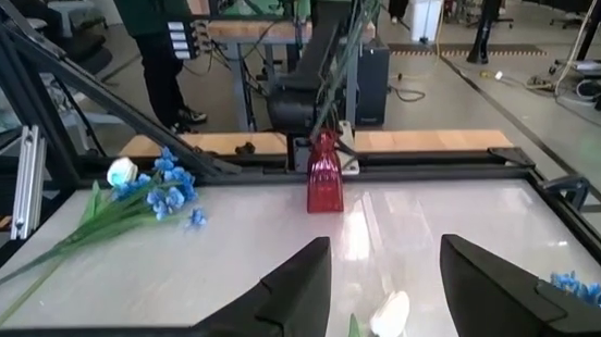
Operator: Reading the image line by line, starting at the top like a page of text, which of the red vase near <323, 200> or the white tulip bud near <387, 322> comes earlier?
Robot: The red vase
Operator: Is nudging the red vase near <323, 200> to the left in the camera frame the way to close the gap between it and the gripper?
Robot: No
